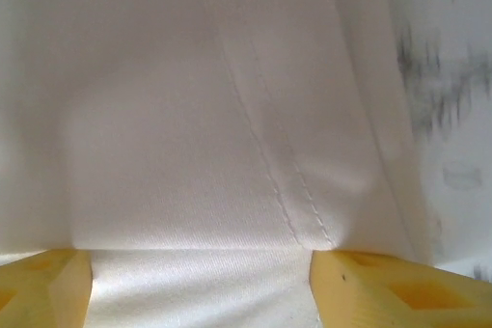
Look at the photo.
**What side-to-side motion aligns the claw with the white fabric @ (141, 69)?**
Left: 1.3 cm

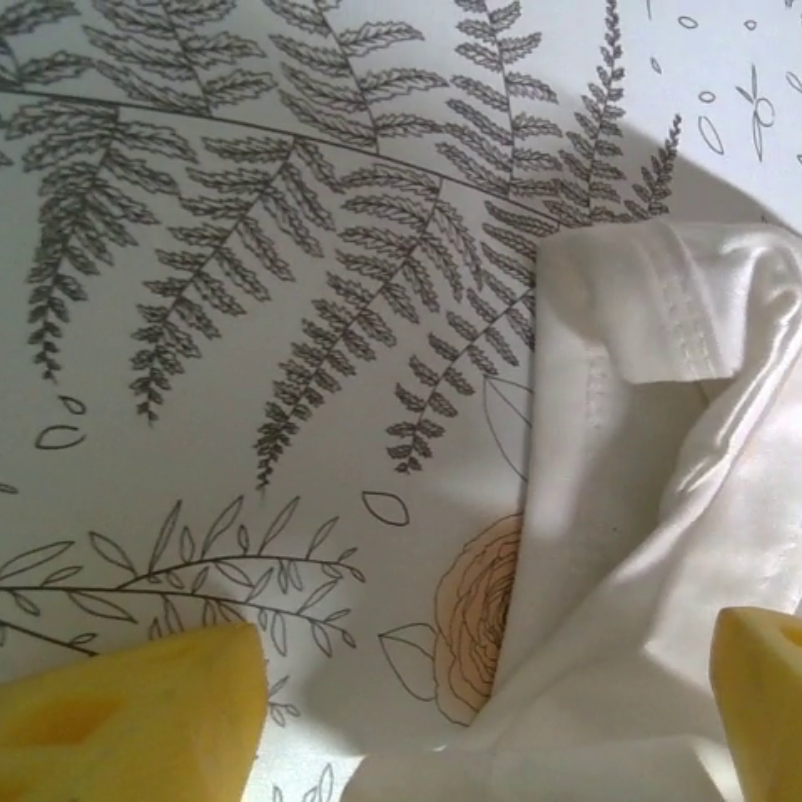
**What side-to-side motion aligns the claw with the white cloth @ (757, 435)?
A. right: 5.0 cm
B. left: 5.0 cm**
A. right: 5.0 cm

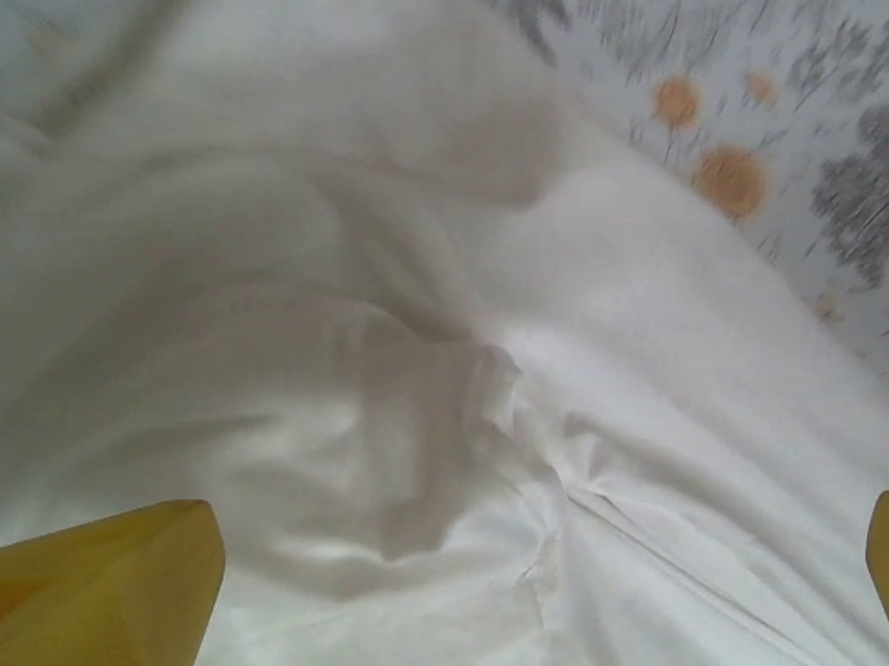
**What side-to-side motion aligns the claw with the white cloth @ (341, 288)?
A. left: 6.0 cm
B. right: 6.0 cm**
A. left: 6.0 cm

